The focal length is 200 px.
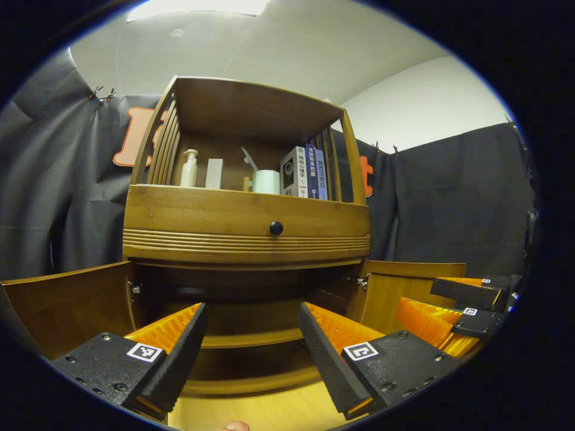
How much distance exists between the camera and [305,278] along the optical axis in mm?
684

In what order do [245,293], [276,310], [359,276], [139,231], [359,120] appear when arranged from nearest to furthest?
[139,231] < [359,276] < [276,310] < [245,293] < [359,120]

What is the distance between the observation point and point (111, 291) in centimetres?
16.8

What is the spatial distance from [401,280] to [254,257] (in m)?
0.304

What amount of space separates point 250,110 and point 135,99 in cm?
62.7

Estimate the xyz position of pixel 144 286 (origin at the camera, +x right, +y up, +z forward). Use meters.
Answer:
(-0.305, -0.181, 0.305)

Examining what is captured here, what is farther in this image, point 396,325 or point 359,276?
point 359,276

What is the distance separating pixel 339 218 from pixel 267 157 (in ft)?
1.587

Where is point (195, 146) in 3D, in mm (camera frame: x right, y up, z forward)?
(-351, 315, 646)

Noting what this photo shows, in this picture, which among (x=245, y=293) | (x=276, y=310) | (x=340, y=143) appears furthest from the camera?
(x=340, y=143)

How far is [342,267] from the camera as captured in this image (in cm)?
50.7

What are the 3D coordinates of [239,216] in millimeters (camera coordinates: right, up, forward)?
(-80, -3, 315)

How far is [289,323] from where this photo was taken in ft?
1.444

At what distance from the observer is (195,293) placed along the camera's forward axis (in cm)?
57.0

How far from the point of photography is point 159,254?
0.250 m

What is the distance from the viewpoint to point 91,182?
1.360ft

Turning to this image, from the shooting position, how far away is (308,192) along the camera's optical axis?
595 millimetres

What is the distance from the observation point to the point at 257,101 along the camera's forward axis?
52.0 cm

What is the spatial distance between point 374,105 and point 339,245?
5.714 ft

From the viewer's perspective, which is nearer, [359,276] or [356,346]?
[356,346]

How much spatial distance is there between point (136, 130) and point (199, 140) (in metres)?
0.303

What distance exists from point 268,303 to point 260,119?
75.1 cm
